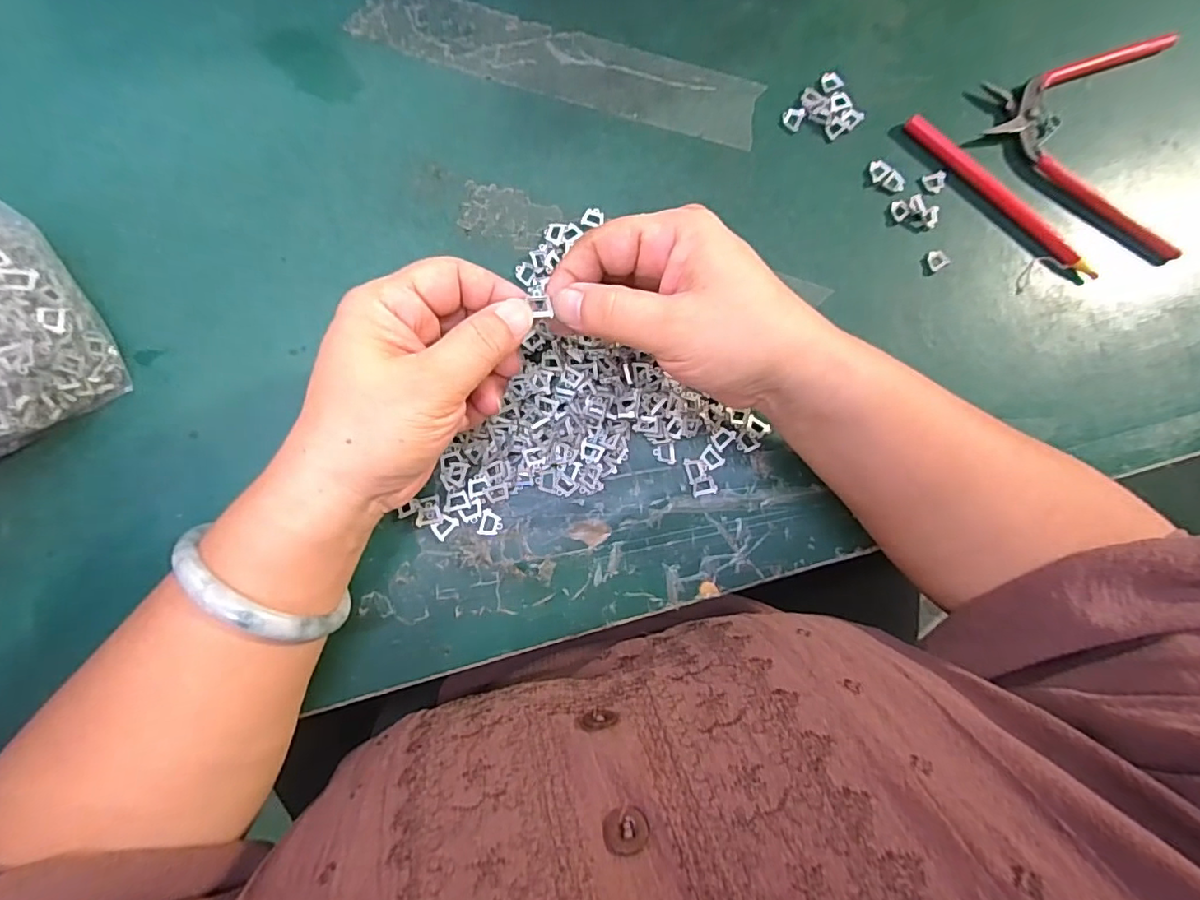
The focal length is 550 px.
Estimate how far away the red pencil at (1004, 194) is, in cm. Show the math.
Edge pixels: (909, 120), (1094, 279)
Real size parallel to the image plane ≈ 14.2 cm
Size in pixels = √((1094 - 909)² + (279 - 120)²) = 244 px
Distance = focal length · real size / size in pixels = 550 · 14.2 / 244 = 32.0 cm
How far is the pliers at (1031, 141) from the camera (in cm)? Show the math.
Edge pixels: (1160, 35), (1160, 263)
Real size parallel to the image plane ≈ 13.6 cm
Size in pixels = 263 - 35 = 228 px
Distance = focal length · real size / size in pixels = 550 · 13.6 / 228 = 32.8 cm
